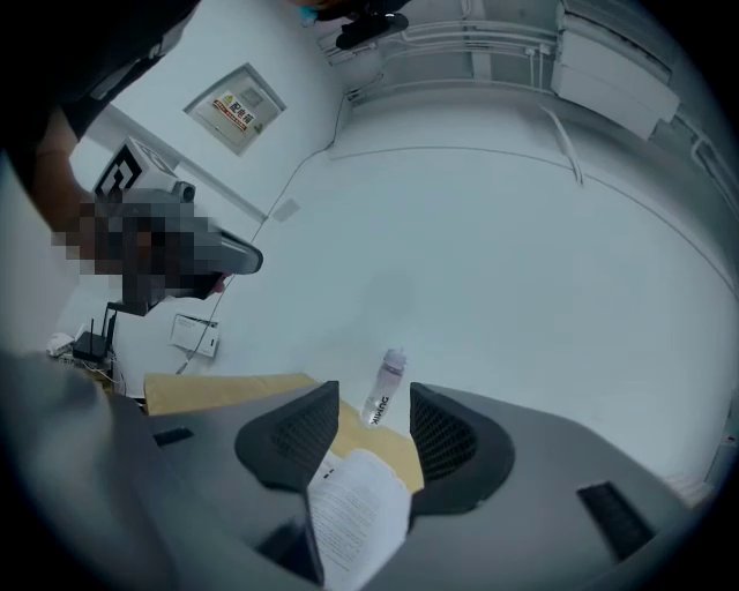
**How far is the bottle seen at (385, 387) from me, looking through this camera? Answer in centimeters. Number only.**
55.1

**How far is the spot at pixel (504, 180) from me, looking through this camera? Answer in centimeters. Number only.**
63.6

**How far is the spot at pixel (256, 298) from me, looking through this camera? Answer in centimeters. Number only.**
103.8

**How far is the spot at pixel (517, 223) from me, looking through this camera? Answer in centimeters. Number only.**
57.6

**How far is the spot at pixel (470, 193) from me, looking through this camera? Answer in centimeters. Number only.**
68.7

